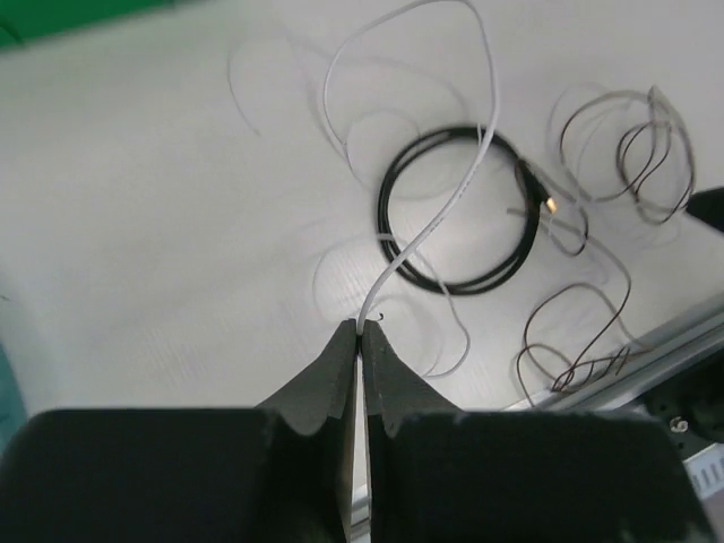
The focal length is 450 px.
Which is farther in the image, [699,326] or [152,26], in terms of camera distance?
[699,326]

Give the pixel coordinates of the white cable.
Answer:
[453, 204]

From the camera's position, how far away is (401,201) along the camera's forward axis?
395 mm

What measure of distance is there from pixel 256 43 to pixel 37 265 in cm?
26.1

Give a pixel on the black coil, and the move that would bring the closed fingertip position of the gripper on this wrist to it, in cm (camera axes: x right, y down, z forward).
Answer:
(458, 289), offset (8.6, -0.8, 24.8)

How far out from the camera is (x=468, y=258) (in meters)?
0.40

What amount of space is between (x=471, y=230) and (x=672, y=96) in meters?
0.25

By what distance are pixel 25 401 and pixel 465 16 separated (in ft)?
1.66

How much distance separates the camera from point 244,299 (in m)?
0.38

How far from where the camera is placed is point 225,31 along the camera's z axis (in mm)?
382

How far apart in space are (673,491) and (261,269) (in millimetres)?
366

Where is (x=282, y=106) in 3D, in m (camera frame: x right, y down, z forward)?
(-0.072, -0.149, 0.386)

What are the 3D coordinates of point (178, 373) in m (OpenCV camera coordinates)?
(-0.156, 0.080, 0.368)

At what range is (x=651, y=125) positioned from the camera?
430mm

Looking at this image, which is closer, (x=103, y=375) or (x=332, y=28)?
(x=103, y=375)

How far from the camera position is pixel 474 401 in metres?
0.40

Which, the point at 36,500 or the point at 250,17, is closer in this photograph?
the point at 36,500

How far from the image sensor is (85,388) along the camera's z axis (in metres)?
0.36

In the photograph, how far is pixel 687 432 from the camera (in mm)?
417
